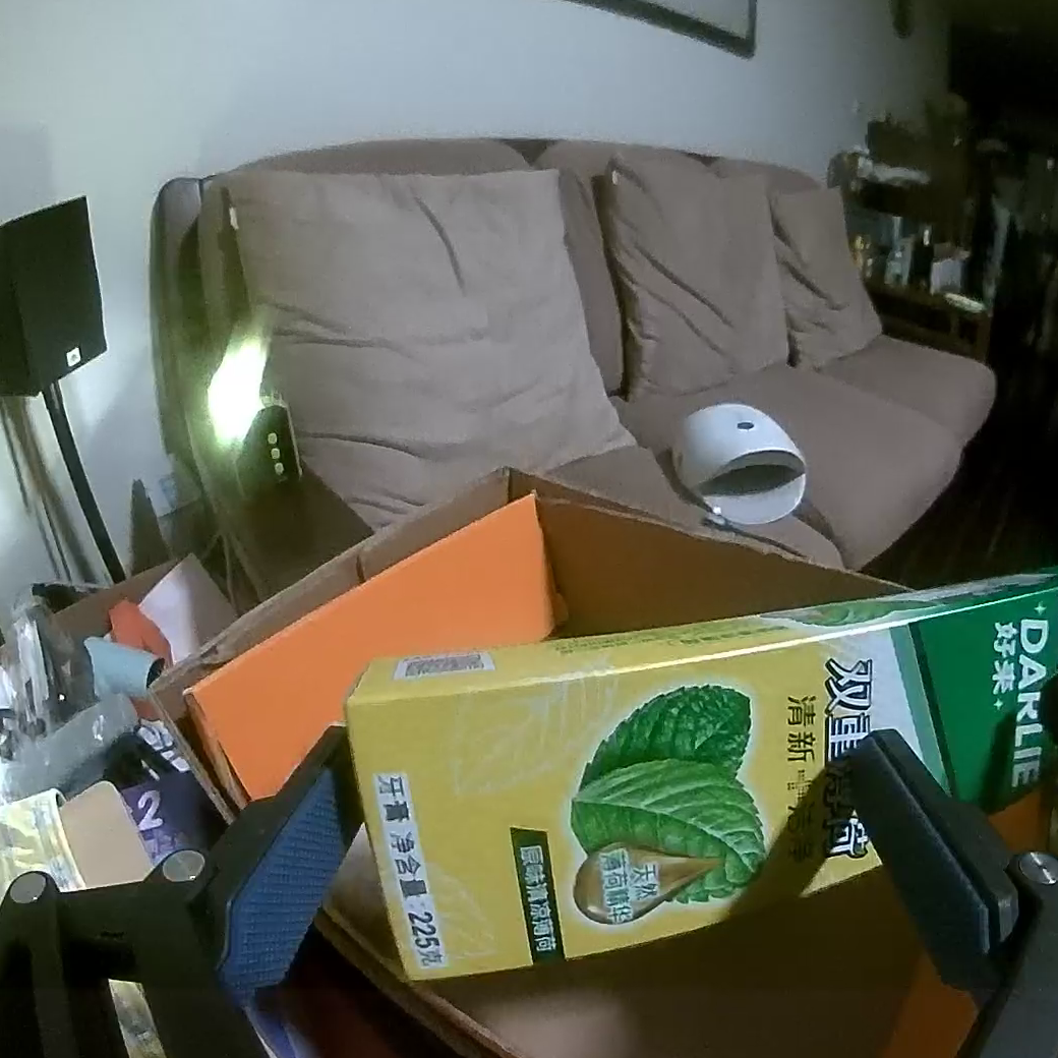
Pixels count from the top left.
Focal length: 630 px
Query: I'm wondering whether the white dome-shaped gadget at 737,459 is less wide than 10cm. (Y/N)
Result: N.
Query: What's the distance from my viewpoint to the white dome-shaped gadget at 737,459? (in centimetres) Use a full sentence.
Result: From the viewpoint of this photo, the white dome-shaped gadget at 737,459 is 76.4cm away.
